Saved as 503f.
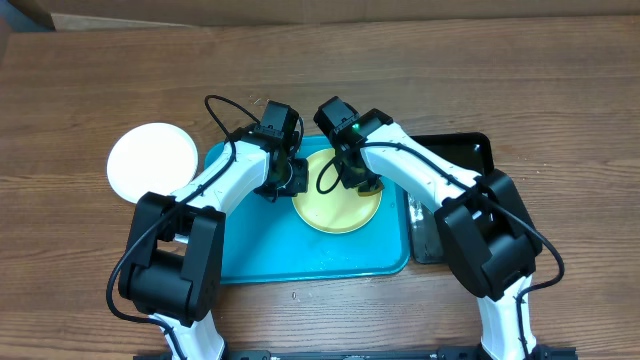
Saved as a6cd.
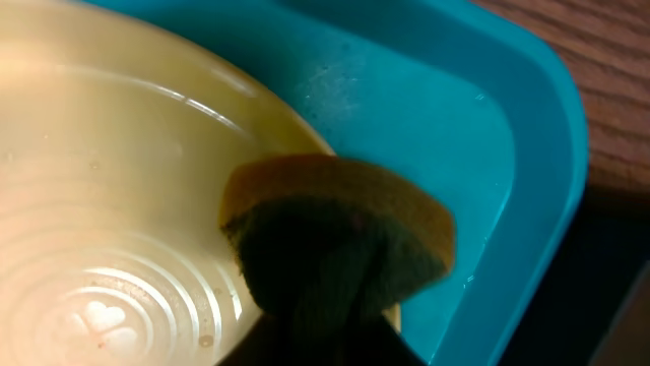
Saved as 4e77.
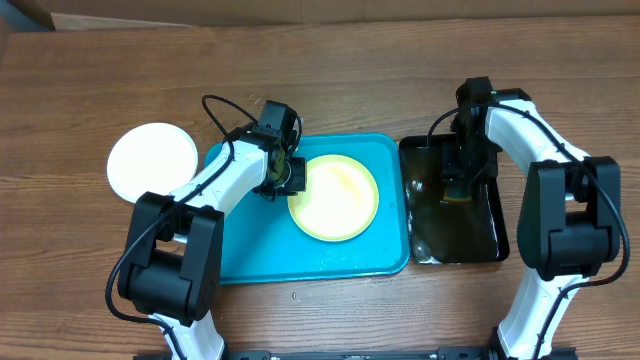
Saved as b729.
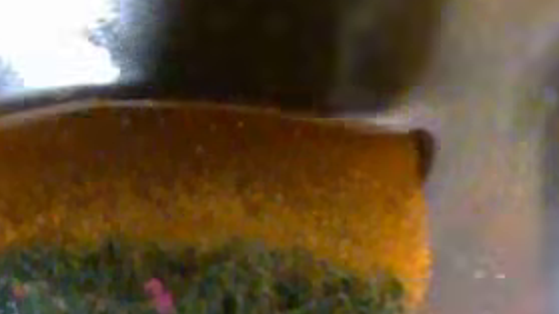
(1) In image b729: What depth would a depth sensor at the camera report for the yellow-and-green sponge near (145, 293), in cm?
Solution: 6
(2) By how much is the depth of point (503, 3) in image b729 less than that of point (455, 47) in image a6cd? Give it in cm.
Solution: 4
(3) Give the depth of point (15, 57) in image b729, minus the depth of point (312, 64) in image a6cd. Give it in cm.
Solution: -4
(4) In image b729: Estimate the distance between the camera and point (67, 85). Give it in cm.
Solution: 6
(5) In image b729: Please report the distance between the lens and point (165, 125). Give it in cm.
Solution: 7
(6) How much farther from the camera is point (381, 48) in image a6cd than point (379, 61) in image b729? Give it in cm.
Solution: 3
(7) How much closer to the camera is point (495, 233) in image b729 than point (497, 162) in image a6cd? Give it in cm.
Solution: 4
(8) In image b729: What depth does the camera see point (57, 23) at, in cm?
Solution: 6
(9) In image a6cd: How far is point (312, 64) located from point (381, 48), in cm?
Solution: 2
